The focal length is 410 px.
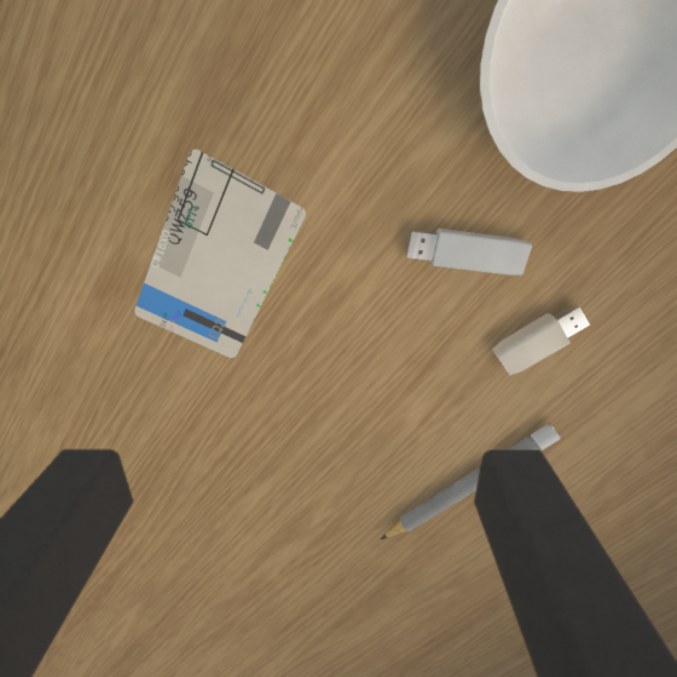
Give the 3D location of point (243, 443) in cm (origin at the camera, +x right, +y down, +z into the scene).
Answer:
(-5.6, 6.1, 24.0)

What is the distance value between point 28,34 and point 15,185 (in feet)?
0.191

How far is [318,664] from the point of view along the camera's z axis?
34.6cm

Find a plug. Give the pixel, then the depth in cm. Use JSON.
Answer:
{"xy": [469, 250], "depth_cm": 18.2}

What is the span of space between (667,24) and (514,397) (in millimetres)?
166

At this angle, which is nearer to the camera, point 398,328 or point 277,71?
point 277,71

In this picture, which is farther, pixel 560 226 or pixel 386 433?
pixel 386 433

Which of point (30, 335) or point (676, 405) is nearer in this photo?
point (30, 335)

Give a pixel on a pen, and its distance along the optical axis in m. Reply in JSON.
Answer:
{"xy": [464, 486], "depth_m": 0.245}

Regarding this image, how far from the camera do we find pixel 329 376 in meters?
0.220

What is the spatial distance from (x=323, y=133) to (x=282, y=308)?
8.1cm

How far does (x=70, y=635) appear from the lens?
326 mm

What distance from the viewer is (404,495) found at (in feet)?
0.851

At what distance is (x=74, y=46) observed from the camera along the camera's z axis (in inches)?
6.11

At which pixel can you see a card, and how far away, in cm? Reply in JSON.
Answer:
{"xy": [217, 255], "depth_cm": 19.0}

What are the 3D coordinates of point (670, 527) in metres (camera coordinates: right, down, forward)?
(0.222, 0.127, 0.274)

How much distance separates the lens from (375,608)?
31.2cm

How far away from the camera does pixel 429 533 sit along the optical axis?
27.5 centimetres

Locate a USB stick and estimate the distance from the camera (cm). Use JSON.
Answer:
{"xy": [539, 339], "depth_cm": 19.9}

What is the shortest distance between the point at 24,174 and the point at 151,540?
9.12 inches

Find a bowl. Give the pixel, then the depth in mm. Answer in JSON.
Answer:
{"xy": [582, 88], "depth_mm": 158}

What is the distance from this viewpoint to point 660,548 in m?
0.283
